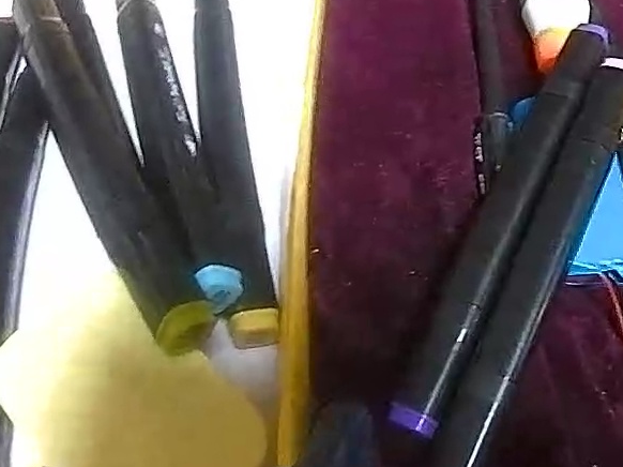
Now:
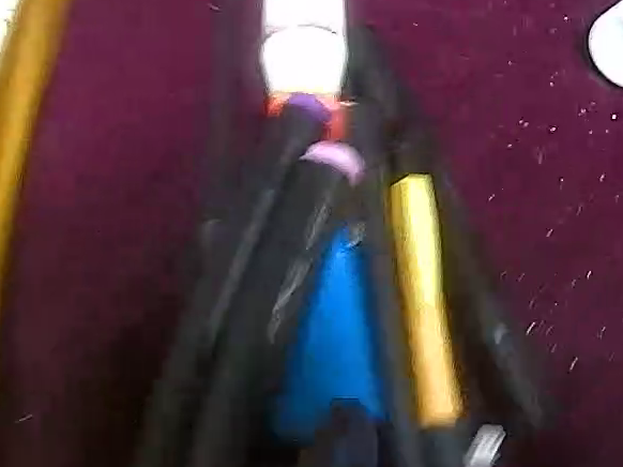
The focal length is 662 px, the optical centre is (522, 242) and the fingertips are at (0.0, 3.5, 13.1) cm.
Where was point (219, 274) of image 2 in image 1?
[531, 148]
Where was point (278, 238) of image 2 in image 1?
[585, 124]
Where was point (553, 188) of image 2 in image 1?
out of view
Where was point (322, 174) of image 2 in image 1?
[619, 79]
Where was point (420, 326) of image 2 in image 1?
out of view
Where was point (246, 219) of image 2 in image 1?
[554, 108]
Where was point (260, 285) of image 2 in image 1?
[573, 154]
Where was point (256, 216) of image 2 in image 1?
[564, 106]
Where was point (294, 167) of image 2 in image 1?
[595, 72]
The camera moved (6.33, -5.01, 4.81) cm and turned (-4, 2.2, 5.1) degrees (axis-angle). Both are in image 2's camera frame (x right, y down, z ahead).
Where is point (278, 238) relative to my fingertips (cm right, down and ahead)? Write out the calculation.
Match in image 1: (585, 124)
Lens distortion: small
With the camera's turn undone = (585, 124) rotated by (4, -2.2, -5.1) degrees = (547, 72)
Shift in x = 547 - 278 = 269 px
Pixels from centre = 547 - 522 = 25 px
Depth = (focal length · move right - pixels from centre · move ahead) / shift = (662 · 6.33 - 25 · 4.81) / 269 = (4190.46 - 120.25) / 269 = 4070.21 / 269 = 15.1 cm
Right of the camera ≈ -5.8 cm
Down from the camera ≈ -0.1 cm
From the fingertips = (right, down, depth) - fingertips = (-5.8, -0.1, 15.1) - (0.0, 3.5, 13.1) = (-5.8, -3.6, 2.0) cm
Is that point where the fingertips would close? no
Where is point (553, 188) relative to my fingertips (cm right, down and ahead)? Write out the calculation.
Match in image 1: out of view, so can't triangulate
Depth by eye ≈ 22.0 cm
Right of the camera = (x - centre x) · depth / focal length = (553 - 522) · 22.0 / 662 = 1.0 cm
Down from the camera = (y - centre y) · depth / focal length = (188 - 242) · 22.0 / 662 = -1.8 cm
From the fingertips = (right, down, depth) - fingertips = (1.0, -1.8, 22.0) - (0.0, 3.5, 13.1) = (1.0, -5.3, 8.9) cm
Is that point where the fingertips would close? no
